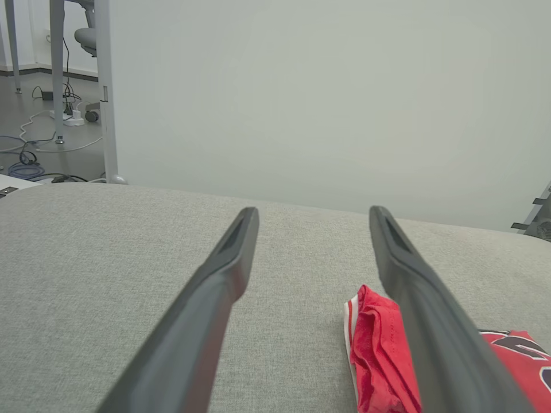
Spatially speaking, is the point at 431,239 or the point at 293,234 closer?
the point at 293,234

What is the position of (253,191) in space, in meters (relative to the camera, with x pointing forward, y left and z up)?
(0.743, 0.057, 0.042)

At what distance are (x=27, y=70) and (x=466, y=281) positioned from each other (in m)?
3.325

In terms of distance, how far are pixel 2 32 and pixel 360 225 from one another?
3.104 m

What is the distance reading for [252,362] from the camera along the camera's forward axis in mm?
235

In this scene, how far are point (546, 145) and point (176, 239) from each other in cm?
92.4

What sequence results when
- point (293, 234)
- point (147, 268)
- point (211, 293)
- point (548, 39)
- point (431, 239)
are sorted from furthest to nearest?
point (548, 39)
point (431, 239)
point (293, 234)
point (147, 268)
point (211, 293)

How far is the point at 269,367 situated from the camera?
23.4 centimetres

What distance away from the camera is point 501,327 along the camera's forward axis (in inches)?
11.77

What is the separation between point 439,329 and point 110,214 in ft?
1.359

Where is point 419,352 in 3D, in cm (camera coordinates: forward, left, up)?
(6.3, -3.4, -3.4)

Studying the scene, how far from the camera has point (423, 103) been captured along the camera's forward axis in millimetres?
618

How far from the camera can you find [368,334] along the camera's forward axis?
23.3 centimetres

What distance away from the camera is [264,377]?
22.7 centimetres

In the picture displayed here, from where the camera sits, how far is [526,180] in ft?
2.358

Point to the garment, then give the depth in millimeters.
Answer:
[376,355], 212 millimeters

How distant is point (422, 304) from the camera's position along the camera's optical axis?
6.5 cm

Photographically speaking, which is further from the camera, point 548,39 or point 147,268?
point 548,39
